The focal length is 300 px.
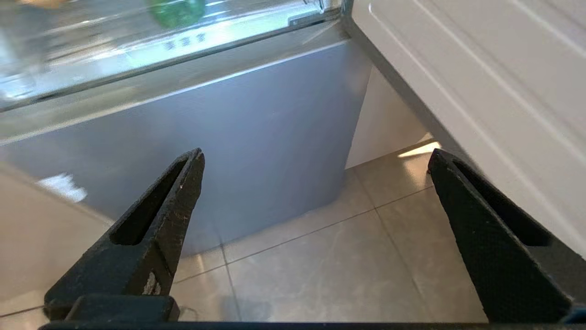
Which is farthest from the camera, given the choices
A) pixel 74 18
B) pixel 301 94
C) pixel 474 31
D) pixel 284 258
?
pixel 284 258

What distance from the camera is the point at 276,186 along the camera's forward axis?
82.8 cm

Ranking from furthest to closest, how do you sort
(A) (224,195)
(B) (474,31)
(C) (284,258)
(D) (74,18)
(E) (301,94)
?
(C) (284,258) > (A) (224,195) > (E) (301,94) > (D) (74,18) > (B) (474,31)

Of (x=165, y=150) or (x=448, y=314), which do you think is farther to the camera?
(x=448, y=314)

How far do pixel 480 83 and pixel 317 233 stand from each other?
0.96 meters

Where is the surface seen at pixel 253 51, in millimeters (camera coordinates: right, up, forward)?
(-68, 189, 485)

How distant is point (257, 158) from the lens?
0.67 metres

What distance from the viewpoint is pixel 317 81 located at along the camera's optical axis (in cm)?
53.7

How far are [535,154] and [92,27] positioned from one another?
21.14 inches

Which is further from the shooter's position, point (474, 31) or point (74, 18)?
point (74, 18)

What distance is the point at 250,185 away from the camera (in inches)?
29.98

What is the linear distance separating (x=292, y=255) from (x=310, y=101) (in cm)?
71.2

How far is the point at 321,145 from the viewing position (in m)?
0.73

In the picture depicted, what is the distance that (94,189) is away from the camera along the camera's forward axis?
53.7cm

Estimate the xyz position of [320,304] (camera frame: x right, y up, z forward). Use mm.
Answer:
(88, -480, 1037)

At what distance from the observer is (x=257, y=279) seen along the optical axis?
3.563ft

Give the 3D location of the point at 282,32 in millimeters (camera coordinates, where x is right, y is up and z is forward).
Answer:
(-22, 225, 497)

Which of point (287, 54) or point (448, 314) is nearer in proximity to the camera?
point (287, 54)

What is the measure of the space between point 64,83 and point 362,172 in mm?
1062

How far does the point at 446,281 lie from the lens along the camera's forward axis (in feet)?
3.46

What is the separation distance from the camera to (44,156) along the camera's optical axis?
1.437ft

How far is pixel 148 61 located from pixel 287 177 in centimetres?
45.2

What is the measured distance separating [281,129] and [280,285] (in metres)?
0.68
